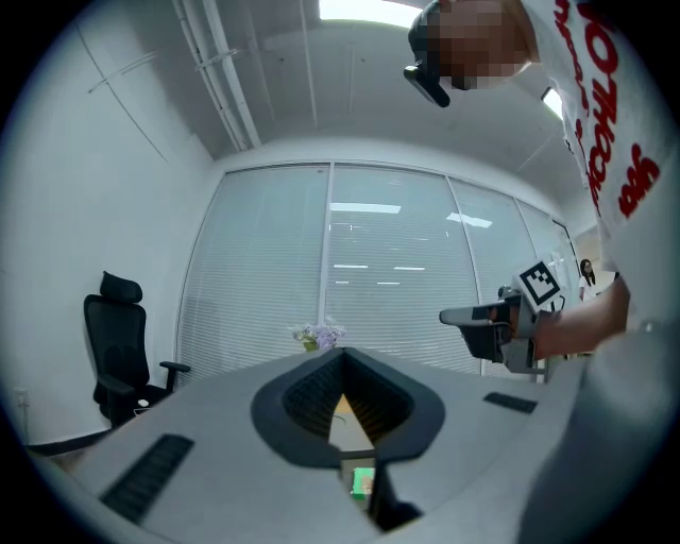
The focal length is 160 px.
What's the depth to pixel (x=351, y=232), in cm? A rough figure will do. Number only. 99
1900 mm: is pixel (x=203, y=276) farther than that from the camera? Nope
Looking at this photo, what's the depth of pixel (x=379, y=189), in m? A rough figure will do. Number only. 1.09
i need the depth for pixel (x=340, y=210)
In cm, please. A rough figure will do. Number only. 104
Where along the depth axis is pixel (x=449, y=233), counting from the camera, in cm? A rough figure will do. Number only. 101
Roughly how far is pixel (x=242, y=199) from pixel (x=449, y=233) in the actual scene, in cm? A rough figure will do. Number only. 157
